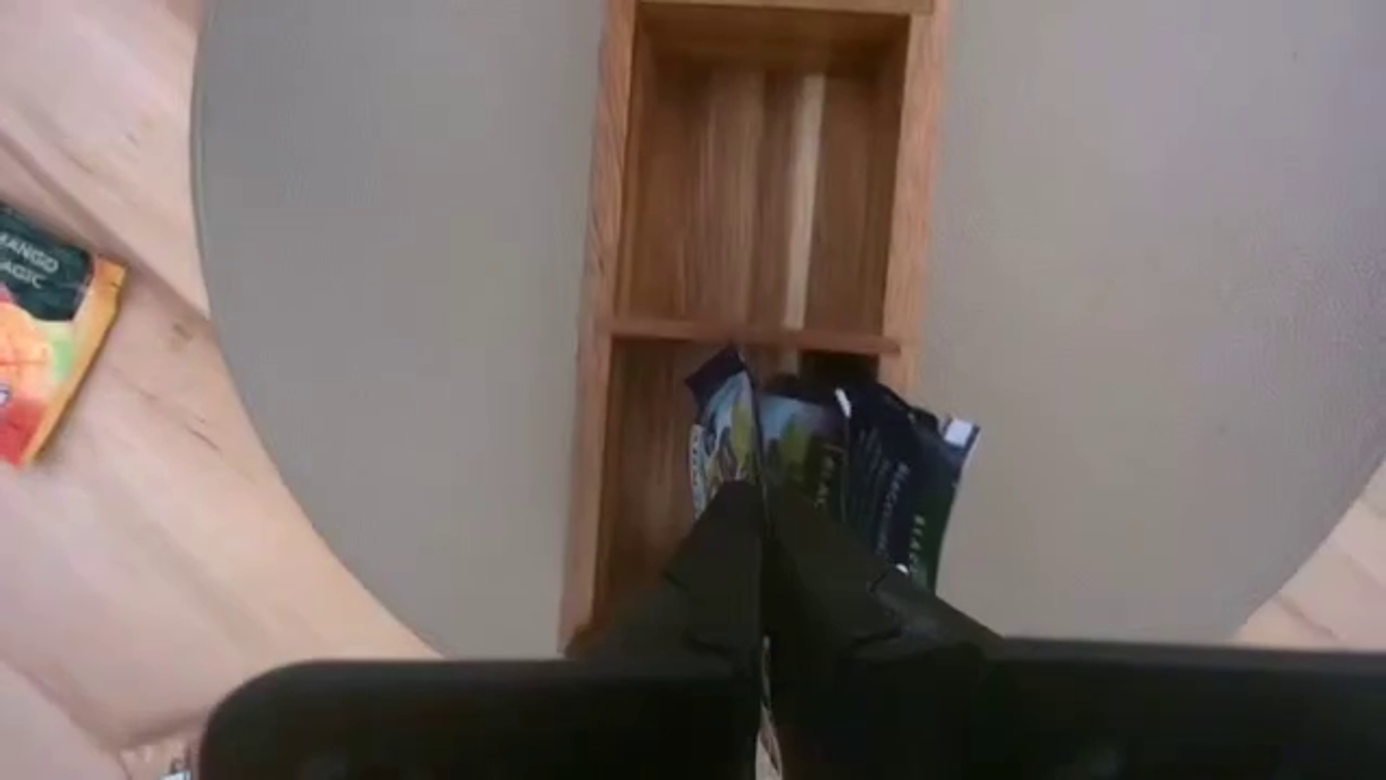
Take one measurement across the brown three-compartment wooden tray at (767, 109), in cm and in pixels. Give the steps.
True span ≈ 7.8 cm
Edge pixels: (584, 308), (919, 334)
Span in the image = √((919 − 584)² + (334 − 308)²) = 336 px
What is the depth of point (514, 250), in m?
0.216
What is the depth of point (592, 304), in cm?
16.7
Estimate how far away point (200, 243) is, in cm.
22.2
